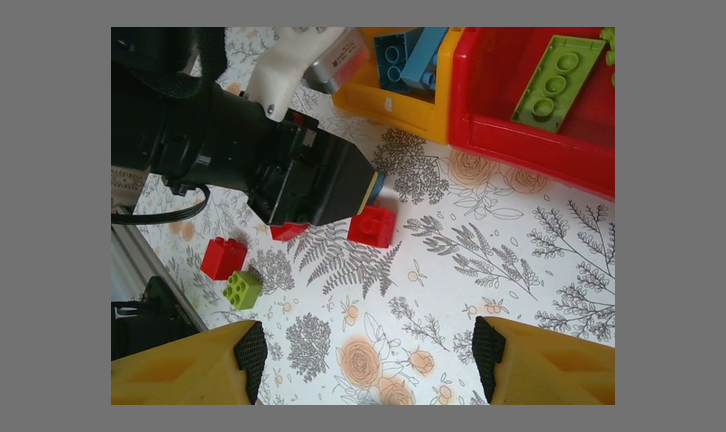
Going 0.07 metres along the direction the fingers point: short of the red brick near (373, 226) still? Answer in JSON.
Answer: {"result": true}
